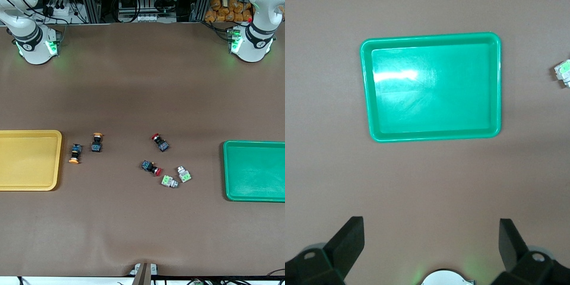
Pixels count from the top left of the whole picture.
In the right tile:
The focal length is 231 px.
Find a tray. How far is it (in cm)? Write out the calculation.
Location: (433, 86)
Endpoints: (364, 91), (501, 84)
Span in the image = √((501 − 364)² + (91 − 84)²) = 137 px
Actual span ≈ 33.9 cm
Distance from the camera = focal length × actual span / span in the image = 231 × 33.9 / 137 = 57.2 cm
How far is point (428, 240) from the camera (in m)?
0.69
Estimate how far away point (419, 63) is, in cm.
57.4
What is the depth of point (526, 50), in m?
0.57
